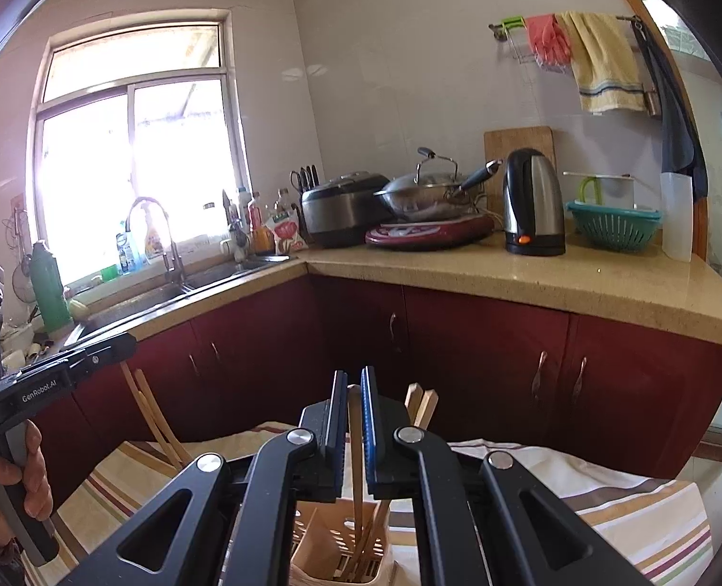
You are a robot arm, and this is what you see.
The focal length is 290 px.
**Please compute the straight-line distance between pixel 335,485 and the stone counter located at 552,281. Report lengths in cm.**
47 centimetres.

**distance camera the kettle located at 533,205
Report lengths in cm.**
51 centimetres.

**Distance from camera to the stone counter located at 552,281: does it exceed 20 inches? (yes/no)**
No.

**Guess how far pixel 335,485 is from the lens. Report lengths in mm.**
61 millimetres.

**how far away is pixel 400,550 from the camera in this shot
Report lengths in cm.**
22 centimetres.

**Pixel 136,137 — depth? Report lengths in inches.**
37 inches.

